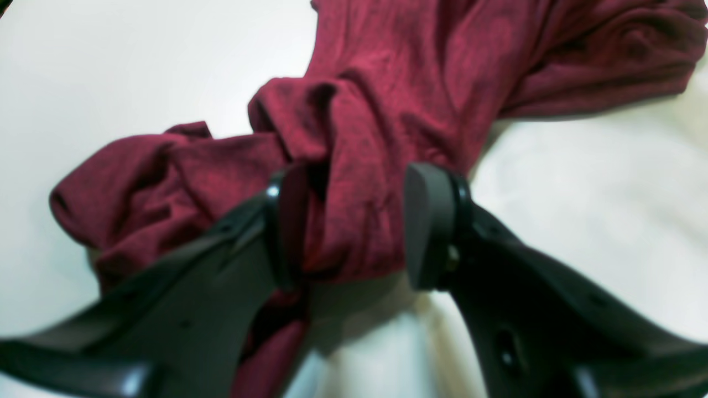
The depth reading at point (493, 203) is seventeen centimetres.
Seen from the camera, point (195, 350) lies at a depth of six centimetres.
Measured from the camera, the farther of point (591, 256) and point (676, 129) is point (676, 129).
